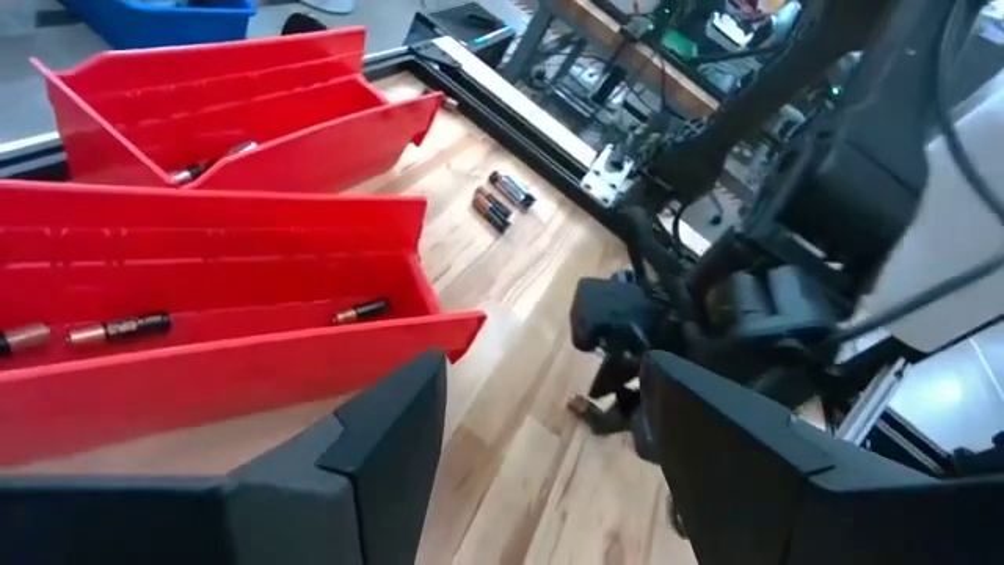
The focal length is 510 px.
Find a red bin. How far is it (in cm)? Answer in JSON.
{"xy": [162, 107], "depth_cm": 34.8}
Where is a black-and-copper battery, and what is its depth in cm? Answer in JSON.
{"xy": [148, 324], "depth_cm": 29.8}
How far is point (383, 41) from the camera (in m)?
2.47
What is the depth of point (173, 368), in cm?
22.3
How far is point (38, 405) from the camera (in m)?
0.20
